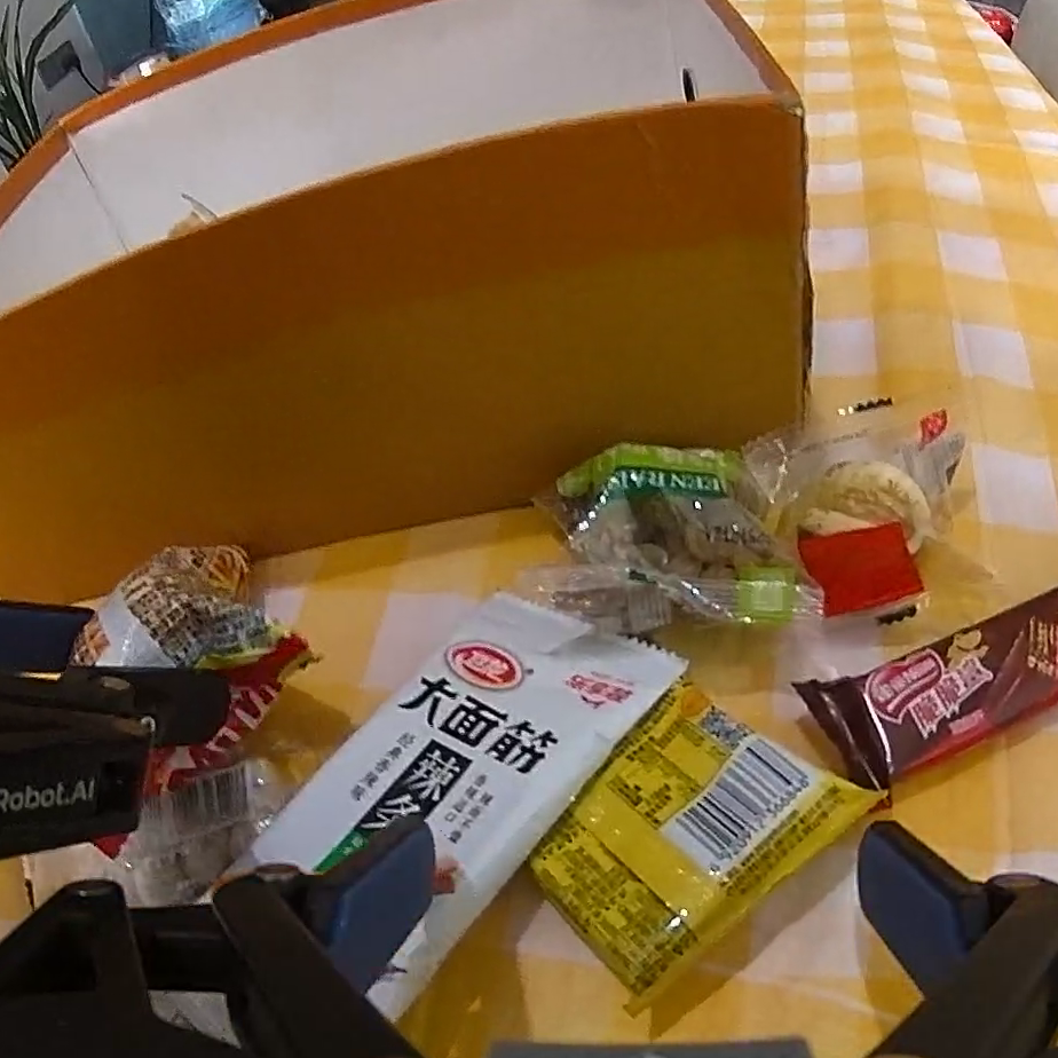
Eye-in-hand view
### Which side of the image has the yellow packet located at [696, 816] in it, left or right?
Right

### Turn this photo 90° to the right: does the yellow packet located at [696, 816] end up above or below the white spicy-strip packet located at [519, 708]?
Below

